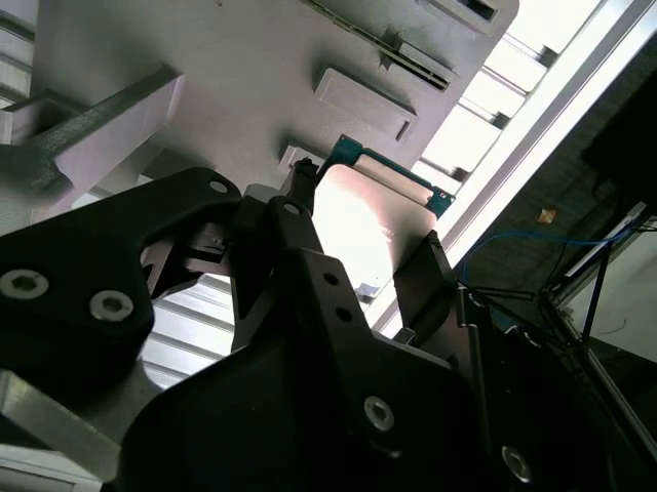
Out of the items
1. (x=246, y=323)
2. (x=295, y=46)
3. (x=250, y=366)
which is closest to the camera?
(x=250, y=366)

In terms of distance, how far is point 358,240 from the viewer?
0.492 ft

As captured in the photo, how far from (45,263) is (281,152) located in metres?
0.19

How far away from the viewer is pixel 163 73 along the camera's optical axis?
0.704 feet

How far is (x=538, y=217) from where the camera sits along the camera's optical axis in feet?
3.98

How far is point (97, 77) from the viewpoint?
22.2 centimetres

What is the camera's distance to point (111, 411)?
0.06 meters

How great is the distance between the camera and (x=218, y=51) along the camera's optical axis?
0.706 ft

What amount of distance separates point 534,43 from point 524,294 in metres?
1.24

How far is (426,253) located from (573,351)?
3.735ft

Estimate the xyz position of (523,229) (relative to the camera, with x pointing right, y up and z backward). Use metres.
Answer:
(0.599, 0.041, -1.236)

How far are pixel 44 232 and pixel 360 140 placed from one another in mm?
192

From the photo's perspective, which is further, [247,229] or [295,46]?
[295,46]

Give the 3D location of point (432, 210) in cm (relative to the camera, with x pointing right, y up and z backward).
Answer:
(3.9, 1.2, -15.0)

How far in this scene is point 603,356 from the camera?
146.4cm

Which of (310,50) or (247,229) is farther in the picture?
(310,50)

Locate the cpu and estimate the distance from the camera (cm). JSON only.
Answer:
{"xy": [376, 235], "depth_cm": 14.9}

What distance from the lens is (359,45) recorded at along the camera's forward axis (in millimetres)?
213
